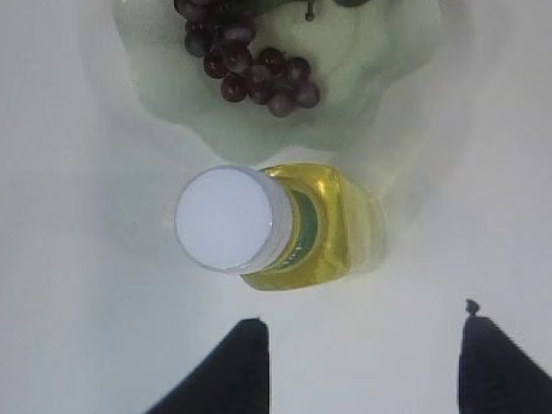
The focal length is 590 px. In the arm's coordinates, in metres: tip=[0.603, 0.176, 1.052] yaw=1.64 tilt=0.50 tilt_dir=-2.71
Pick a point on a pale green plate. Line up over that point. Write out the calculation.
Pale green plate: at (364, 48)
Where the gripper would land: (439, 293)
Error right in the image ≈ -0.052 m
Error up in the image ≈ 0.172 m
Image right, in the arm's axes = (cos(yaw), sin(yaw)) = (cos(1.64), sin(1.64)) = (-0.069, 0.998)
Image up, in the arm's axes = (-sin(yaw), cos(yaw)) = (-0.998, -0.069)
Move = error right × image right + error up × image up = -0.052 × (-0.069, 0.998) + 0.172 × (-0.998, -0.069) = (-0.168, -0.064) m
Target = tip + move = (0.603, 0.176) + (-0.168, -0.064) = (0.435, 0.112) m
Length of the move = √((-0.168)² + (-0.064)²) = 0.180 m
Lined up already (within 0.02 m)? 0.180 ≥ 0.02, so no
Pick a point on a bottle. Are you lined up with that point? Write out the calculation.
Bottle: at (285, 227)
Where the gripper would land: (439, 293)
Error right in the image ≈ -0.048 m
Error up in the image ≈ 0.033 m
Image right, in the arm's axes = (cos(yaw), sin(yaw)) = (cos(1.64), sin(1.64)) = (-0.069, 0.998)
Image up, in the arm's axes = (-sin(yaw), cos(yaw)) = (-0.998, -0.069)
Move = error right × image right + error up × image up = -0.048 × (-0.069, 0.998) + 0.033 × (-0.998, -0.069) = (-0.030, -0.050) m
Target = tip + move = (0.603, 0.176) + (-0.030, -0.050) = (0.573, 0.126) m
Length of the move = √((-0.030)² + (-0.050)²) = 0.058 m
Lined up (within 0.02 m)? 0.058 ≥ 0.02, so no
